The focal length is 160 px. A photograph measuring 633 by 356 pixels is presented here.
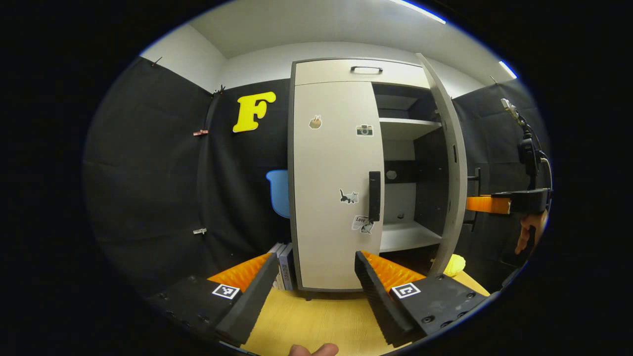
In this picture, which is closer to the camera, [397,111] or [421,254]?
[421,254]

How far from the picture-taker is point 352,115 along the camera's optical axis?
0.415 metres

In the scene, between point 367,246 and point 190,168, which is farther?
point 190,168

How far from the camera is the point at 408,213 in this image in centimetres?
66.9

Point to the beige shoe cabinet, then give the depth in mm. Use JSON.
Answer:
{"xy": [336, 74], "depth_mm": 419}

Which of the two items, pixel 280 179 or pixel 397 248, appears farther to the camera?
pixel 280 179

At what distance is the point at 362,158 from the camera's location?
41.5cm

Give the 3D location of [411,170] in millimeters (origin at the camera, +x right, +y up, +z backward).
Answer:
(457, 54, -657)

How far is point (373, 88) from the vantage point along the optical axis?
0.447 m

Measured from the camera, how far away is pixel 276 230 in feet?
2.852

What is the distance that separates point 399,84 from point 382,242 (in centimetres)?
63.3

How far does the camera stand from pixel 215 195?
2.788 ft

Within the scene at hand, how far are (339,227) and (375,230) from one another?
10.7 cm

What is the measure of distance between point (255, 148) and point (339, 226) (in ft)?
2.272

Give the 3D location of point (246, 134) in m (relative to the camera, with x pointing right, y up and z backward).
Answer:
(-0.420, 0.316, -0.852)

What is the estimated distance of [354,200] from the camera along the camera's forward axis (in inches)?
16.62

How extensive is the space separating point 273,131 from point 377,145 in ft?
2.097

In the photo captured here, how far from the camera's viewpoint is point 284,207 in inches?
33.37

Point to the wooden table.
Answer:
(316,321)
